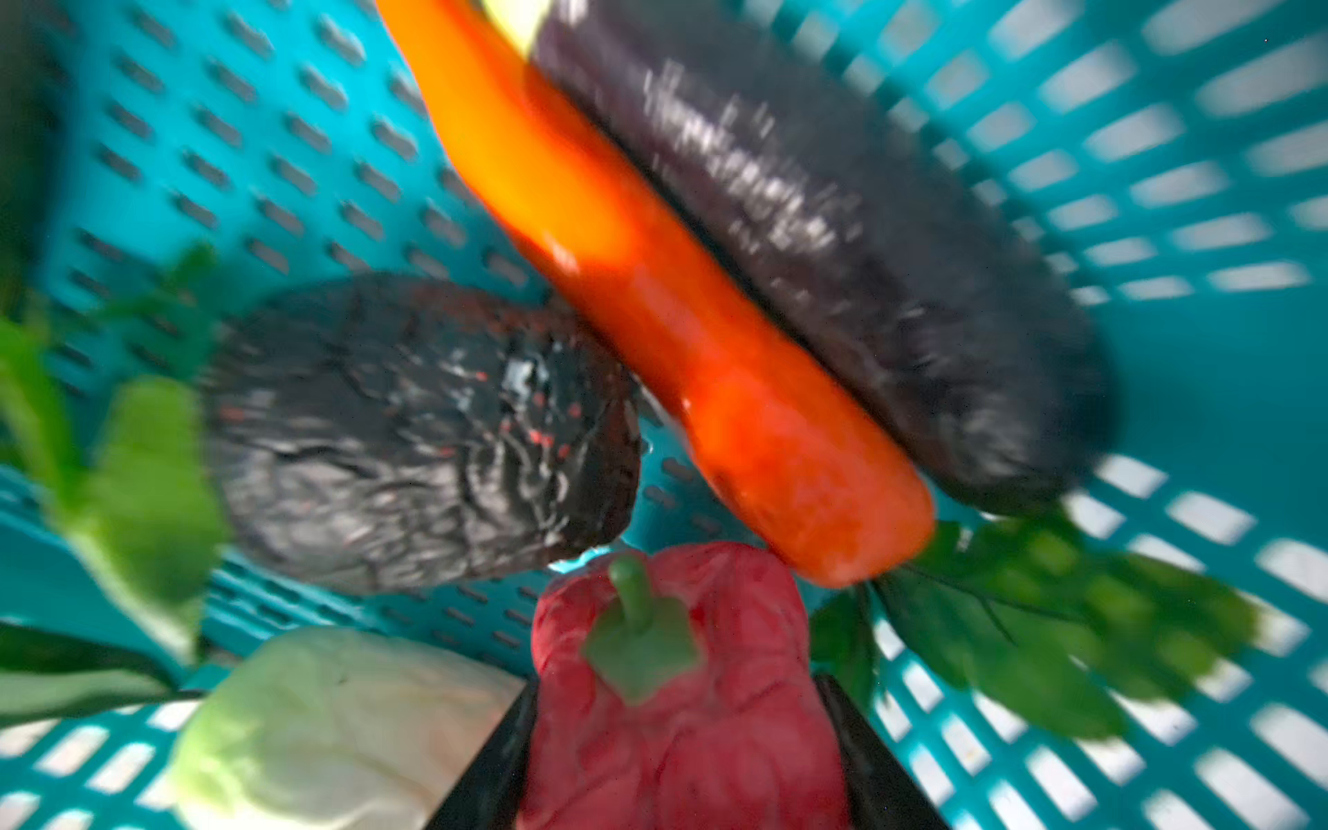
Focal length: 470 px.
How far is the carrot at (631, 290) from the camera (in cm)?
8.4
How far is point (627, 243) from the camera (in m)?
0.080
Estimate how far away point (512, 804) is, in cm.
6.3
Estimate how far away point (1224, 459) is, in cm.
8.7
